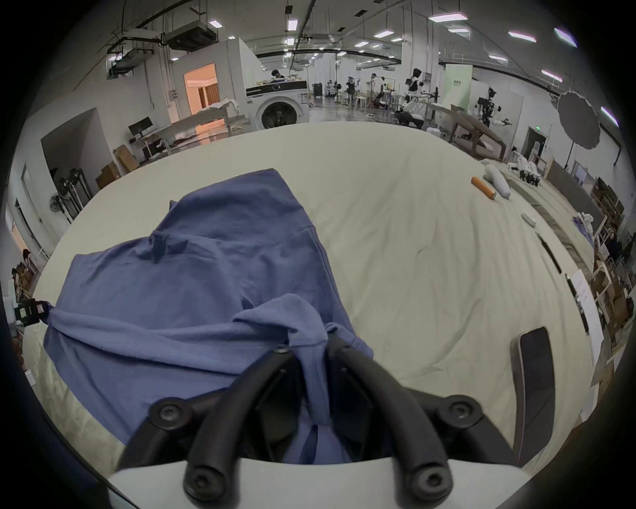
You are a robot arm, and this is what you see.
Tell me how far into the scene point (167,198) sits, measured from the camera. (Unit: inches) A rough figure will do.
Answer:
13
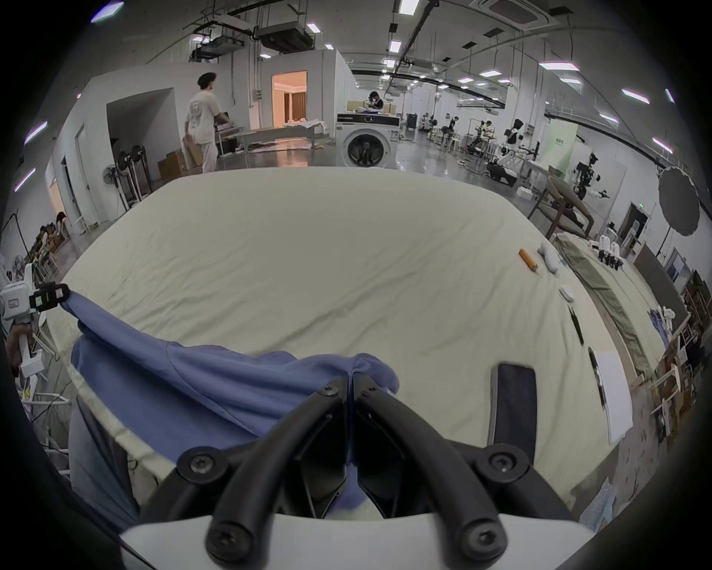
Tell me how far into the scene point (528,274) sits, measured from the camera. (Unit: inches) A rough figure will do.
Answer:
16
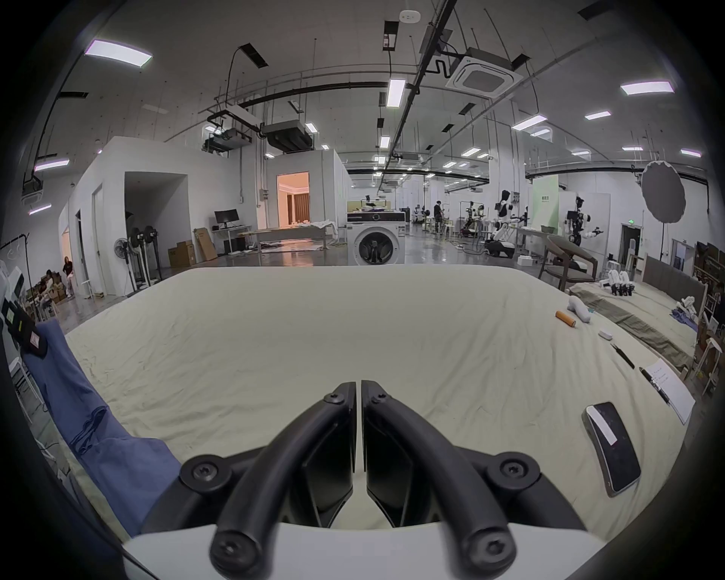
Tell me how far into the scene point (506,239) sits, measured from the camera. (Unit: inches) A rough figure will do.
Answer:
173
